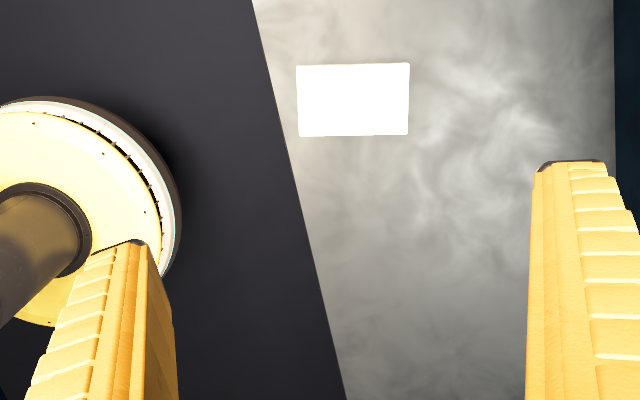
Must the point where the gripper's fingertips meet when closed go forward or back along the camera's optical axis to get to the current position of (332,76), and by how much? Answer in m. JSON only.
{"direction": "forward", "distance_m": 0.332}

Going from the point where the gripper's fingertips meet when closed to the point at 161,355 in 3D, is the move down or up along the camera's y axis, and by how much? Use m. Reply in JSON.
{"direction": "down", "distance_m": 0.024}

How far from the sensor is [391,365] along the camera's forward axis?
62.7 cm

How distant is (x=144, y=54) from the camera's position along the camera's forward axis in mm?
1115

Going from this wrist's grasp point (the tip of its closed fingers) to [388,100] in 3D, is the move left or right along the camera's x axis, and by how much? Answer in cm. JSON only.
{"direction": "right", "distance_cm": 6.1}

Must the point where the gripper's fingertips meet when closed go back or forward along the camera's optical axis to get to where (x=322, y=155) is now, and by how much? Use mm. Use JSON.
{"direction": "forward", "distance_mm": 370}

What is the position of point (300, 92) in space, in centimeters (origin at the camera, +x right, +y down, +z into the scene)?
(-1.9, -10.6, 50.6)

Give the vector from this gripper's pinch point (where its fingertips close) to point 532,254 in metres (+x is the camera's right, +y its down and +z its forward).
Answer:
(0.039, -0.002, -0.058)

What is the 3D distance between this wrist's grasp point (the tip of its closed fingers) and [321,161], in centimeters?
37.6

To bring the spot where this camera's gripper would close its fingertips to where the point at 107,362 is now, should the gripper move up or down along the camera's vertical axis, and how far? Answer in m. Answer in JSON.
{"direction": "down", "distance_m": 0.019}

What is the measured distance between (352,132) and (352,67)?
6.4 centimetres

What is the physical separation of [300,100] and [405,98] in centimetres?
10.3

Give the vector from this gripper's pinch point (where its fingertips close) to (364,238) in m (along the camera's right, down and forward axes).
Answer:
(0.042, 0.030, 0.401)

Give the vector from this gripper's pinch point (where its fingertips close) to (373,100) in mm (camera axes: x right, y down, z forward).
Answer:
(46, -111, 338)

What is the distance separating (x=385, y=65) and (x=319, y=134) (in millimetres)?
93

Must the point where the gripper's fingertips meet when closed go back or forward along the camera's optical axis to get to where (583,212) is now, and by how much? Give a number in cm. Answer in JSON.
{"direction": "back", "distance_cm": 5.1}

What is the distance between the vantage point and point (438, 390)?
25.09 inches

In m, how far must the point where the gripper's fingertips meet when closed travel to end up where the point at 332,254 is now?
0.413

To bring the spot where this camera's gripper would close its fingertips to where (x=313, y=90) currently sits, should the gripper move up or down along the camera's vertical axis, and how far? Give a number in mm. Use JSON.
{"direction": "up", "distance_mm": 121}

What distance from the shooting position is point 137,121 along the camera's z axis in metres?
1.168
